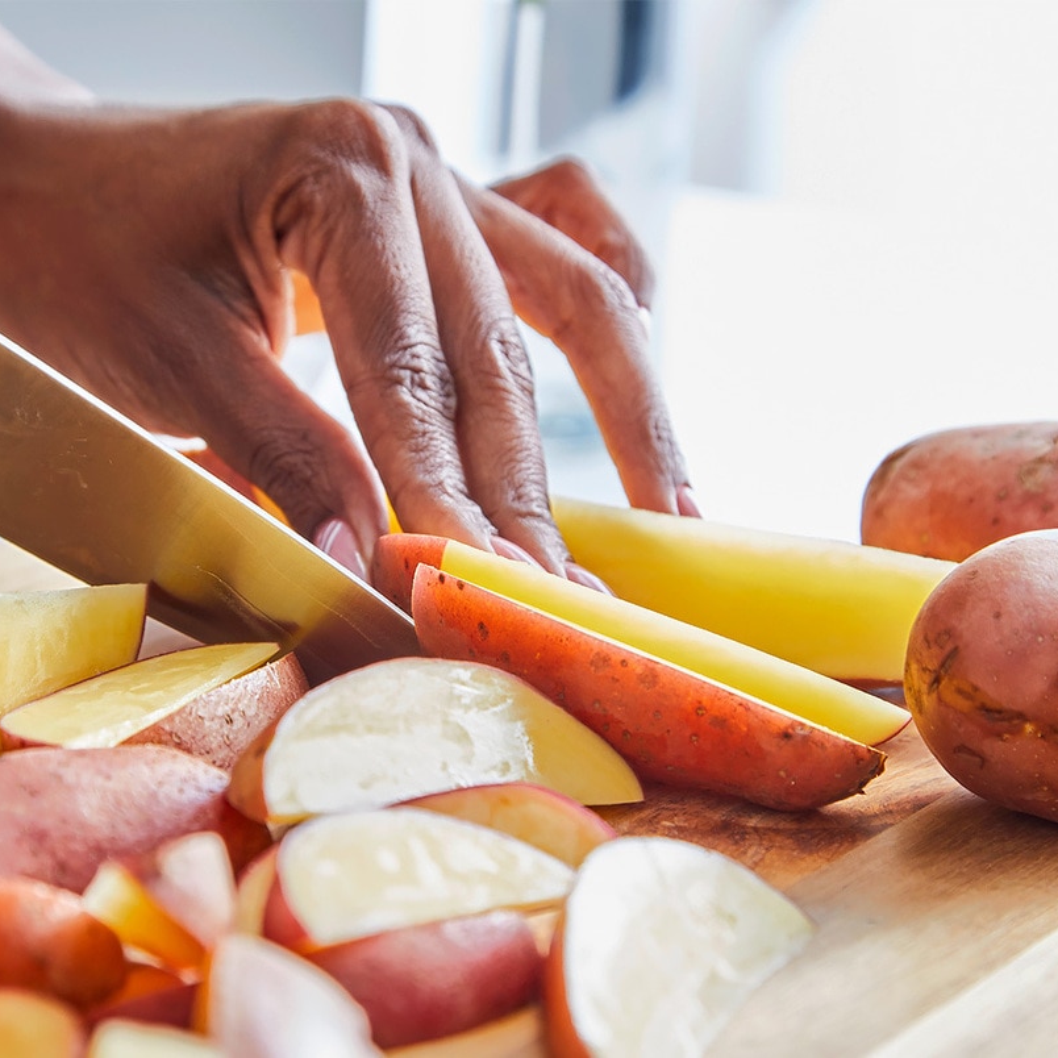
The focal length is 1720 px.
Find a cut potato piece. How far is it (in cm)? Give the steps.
Position in the image: (679, 645)
Endpoints: (386, 537), (902, 728)
Span in the image = √((902 − 386)² + (728 − 537)²) = 550 px
True span ≈ 11.1 cm
Distance from the camera = focal length × true span ÷ span in the image = 1720 × 11.1 ÷ 550 = 34.7 cm
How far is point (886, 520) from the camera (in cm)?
44.8
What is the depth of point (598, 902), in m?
0.25
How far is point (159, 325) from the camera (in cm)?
48.0
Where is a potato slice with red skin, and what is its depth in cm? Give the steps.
Position in the image: (648, 702)
Endpoints: (415, 599), (858, 791)
Span in the image = √((858 − 415)² + (791 − 599)²) = 483 px
True span ≈ 9.1 cm
Distance from the camera = focal length × true span ÷ span in the image = 1720 × 9.1 ÷ 483 = 32.4 cm
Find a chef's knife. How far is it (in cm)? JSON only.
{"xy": [83, 483], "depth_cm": 36.5}
